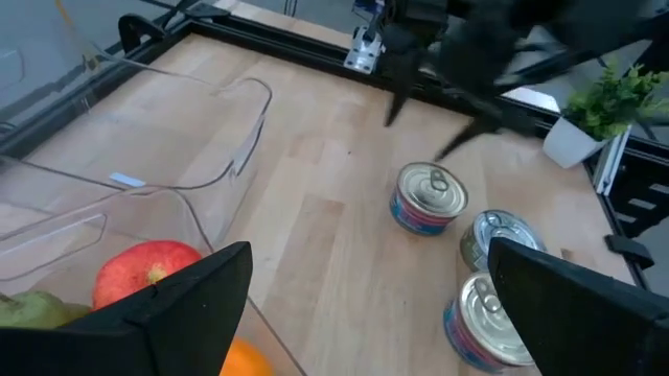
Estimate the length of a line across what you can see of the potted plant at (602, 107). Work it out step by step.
Real size ~ 7.8 cm
Edges: (590, 86), (619, 134)
Apparent size = sqrt((619 - 590)**2 + (134 - 86)**2) = 56 px
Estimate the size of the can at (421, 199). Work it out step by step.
Real size ~ 8.6 cm
Edges: (399, 224), (448, 172)
Apparent size = sqrt((448 - 399)**2 + (224 - 172)**2) = 71 px
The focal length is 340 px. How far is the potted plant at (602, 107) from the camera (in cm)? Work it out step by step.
Distance from the camera = focal length * real size / apparent size = 340 * 7.8 / 56 = 47.4 cm
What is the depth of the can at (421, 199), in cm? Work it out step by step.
Distance from the camera = focal length * real size / apparent size = 340 * 8.6 / 71 = 41.2 cm
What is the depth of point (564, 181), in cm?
52.5
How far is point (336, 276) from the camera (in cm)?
34.1
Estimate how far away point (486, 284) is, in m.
0.314
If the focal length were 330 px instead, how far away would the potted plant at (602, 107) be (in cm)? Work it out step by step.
Distance from the camera = focal length * real size / apparent size = 330 * 7.8 / 56 = 46.0 cm
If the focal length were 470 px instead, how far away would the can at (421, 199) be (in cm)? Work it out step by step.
Distance from the camera = focal length * real size / apparent size = 470 * 8.6 / 71 = 56.9 cm
